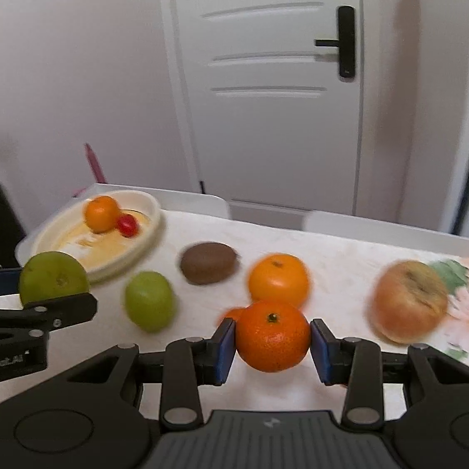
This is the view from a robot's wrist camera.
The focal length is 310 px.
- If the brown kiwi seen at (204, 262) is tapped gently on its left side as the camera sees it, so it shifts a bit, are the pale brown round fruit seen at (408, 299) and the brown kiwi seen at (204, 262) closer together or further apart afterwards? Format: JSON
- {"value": "closer together"}
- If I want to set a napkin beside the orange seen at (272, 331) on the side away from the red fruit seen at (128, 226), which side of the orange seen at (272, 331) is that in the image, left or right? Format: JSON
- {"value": "right"}
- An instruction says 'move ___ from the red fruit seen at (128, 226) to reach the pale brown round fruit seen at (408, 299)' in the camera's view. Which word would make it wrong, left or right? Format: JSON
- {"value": "left"}
